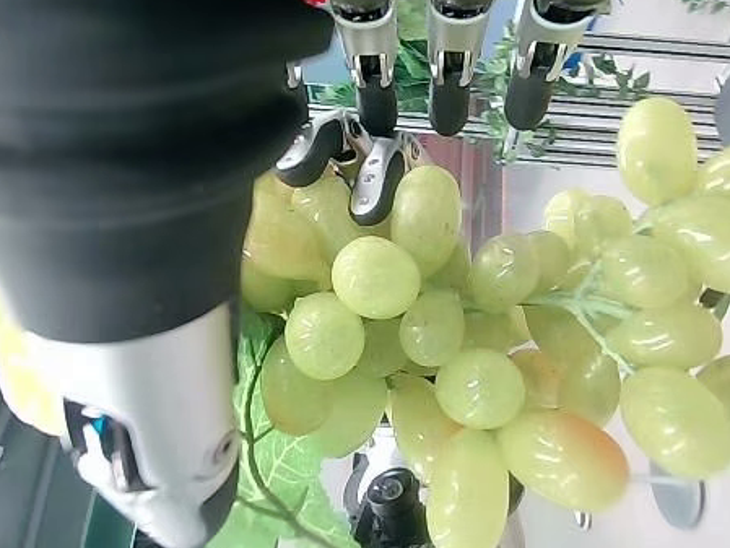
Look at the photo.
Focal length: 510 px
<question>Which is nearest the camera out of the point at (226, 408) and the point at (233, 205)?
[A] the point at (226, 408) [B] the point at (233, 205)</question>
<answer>B</answer>
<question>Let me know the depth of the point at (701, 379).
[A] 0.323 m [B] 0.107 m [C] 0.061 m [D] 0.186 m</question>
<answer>B</answer>
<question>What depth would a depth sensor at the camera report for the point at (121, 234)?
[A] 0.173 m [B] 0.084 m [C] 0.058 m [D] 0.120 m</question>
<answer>C</answer>
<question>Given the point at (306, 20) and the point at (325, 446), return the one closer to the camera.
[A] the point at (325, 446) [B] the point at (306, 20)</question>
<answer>B</answer>
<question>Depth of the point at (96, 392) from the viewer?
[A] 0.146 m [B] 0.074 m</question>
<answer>B</answer>
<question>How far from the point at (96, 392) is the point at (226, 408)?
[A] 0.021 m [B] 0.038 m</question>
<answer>A</answer>
